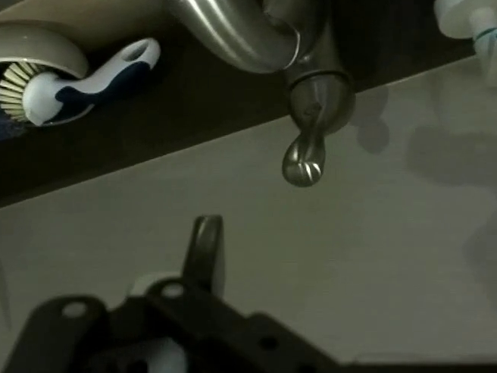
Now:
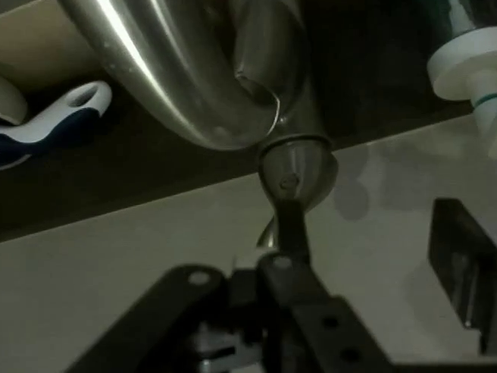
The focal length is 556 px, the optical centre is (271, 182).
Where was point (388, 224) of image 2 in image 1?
[404, 154]
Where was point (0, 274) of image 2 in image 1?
[69, 212]
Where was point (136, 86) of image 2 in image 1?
[184, 12]
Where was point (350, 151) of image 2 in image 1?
[372, 91]
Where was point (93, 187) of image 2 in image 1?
[146, 134]
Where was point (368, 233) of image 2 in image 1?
[387, 163]
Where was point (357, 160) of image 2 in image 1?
[378, 99]
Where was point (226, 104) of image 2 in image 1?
[253, 28]
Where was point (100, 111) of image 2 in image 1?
[151, 64]
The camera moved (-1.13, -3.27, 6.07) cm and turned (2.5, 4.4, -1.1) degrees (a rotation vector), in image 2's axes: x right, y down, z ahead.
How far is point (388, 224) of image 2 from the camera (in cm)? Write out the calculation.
In image 1: (404, 154)
Lens distortion: small
Without the rotation = (404, 154) rotated by (-2.5, -4.4, 1.1) degrees = (360, 181)
Shift in y = 181 − 224 = -43 px
Pixels from centre = 181 − 182 = -1 px
Depth = (focal length × move down − pixels from centre × move ahead) ÷ shift = (556 × (-3.27) − (-1) × 6.07) ÷ (-43) = (-1818.12 − (-6.07)) ÷ (-43) = -1812.05 ÷ (-43) = 42.1 cm
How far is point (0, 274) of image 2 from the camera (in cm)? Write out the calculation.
In image 1: (69, 212)
Lens distortion: small
Without the rotation = (69, 212) rotated by (-2.5, -4.4, 1.1) degrees = (18, 233)
Shift in y = 233 − 274 = -41 px
Pixels from centre = 233 − 182 = 51 px
Depth = (focal length × move down − pixels from centre × move ahead) ÷ shift = (556 × (-3.27) − 51 × 6.07) ÷ (-41) = (-1818.12 − 309.57) ÷ (-41) = -2127.69 ÷ (-41) = 51.9 cm
